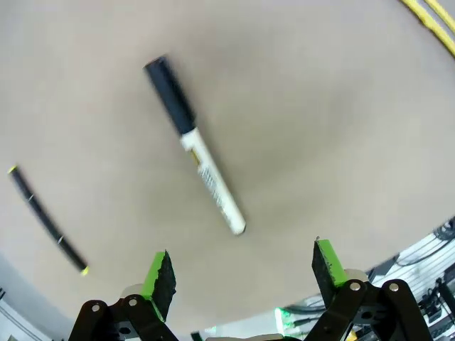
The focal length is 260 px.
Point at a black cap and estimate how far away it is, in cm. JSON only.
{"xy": [170, 96], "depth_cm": 15.0}
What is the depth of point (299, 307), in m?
0.436
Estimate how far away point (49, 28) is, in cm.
13.6
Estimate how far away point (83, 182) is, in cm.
19.1
